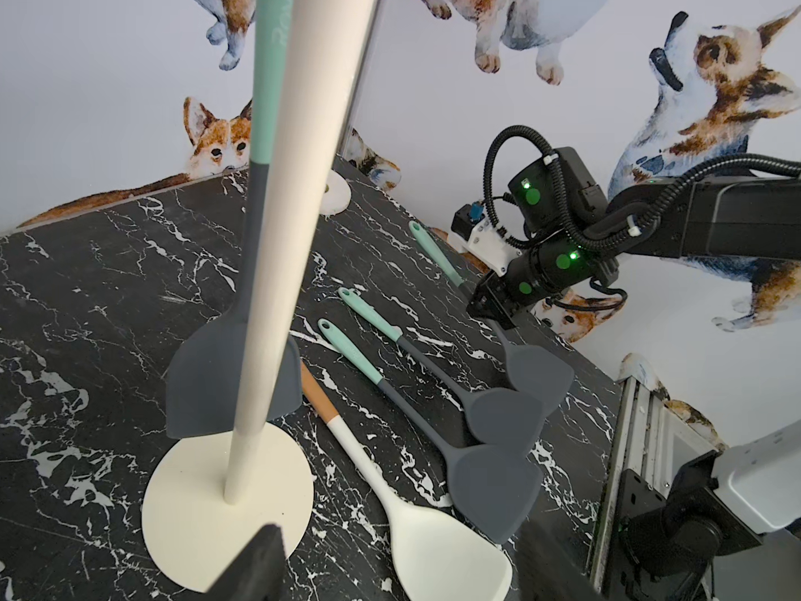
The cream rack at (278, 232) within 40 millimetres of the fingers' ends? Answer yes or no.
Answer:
no
